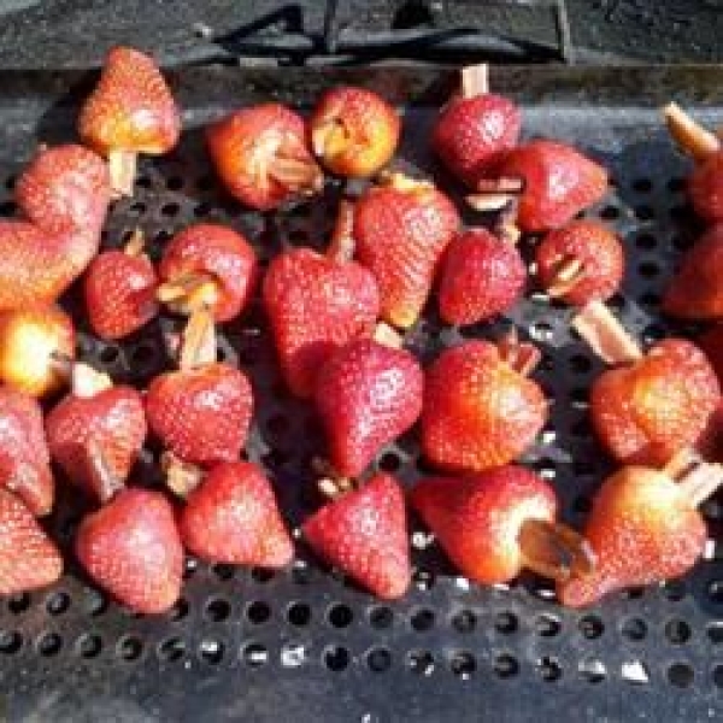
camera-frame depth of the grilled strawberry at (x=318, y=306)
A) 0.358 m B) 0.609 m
B)
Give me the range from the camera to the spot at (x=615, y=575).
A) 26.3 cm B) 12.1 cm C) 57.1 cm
C)
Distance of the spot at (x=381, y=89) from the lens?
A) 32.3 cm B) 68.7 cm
B)
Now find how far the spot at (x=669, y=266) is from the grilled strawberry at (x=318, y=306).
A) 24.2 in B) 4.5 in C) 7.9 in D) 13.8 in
B)
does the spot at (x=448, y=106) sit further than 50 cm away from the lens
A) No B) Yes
B)
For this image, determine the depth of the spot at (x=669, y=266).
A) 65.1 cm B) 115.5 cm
A)
